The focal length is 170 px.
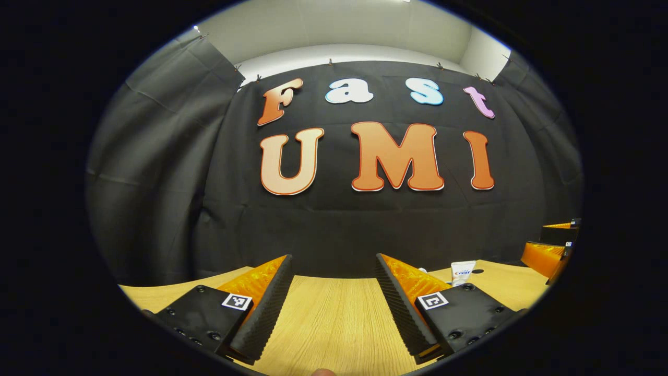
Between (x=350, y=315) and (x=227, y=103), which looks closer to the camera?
(x=350, y=315)

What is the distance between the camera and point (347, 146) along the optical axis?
45.8 centimetres

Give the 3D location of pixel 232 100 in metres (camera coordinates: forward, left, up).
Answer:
(0.566, 0.477, 0.488)

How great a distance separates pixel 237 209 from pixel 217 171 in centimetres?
18.0

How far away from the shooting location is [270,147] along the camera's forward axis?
512 mm

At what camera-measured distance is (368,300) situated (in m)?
0.277

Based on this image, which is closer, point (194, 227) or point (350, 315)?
point (350, 315)

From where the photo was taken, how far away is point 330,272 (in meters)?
0.416

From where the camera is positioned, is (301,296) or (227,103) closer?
(301,296)

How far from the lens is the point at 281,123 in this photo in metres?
0.521

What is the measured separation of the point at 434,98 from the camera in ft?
1.398

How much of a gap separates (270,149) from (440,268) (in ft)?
2.216

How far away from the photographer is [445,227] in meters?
0.373

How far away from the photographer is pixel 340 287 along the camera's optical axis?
35.3 cm

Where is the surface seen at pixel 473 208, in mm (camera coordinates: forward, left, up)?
(363, -413, -54)

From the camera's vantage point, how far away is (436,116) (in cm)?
42.0

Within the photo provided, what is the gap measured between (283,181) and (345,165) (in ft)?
0.620

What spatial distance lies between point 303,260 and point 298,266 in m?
0.029

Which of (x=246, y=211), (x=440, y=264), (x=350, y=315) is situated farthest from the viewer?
(x=246, y=211)

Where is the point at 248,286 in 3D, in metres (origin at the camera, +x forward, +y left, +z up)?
(0.078, 0.053, -0.067)

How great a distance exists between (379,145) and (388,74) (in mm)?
398

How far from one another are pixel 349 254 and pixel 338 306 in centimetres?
17.7

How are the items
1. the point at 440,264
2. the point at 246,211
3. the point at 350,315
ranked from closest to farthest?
the point at 350,315 → the point at 440,264 → the point at 246,211
